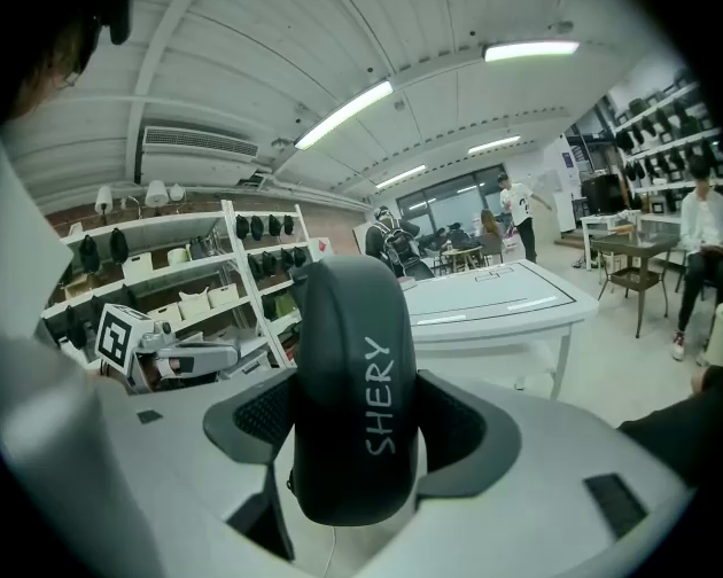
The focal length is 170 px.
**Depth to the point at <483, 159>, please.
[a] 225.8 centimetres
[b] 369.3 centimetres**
b

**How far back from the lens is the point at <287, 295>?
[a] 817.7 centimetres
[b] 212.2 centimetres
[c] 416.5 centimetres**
b

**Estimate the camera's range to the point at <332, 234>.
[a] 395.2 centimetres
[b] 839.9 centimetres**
a

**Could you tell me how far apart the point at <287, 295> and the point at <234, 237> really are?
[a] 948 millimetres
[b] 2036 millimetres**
a

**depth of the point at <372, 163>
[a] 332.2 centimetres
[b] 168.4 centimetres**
a

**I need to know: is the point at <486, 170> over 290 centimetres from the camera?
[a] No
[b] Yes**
b

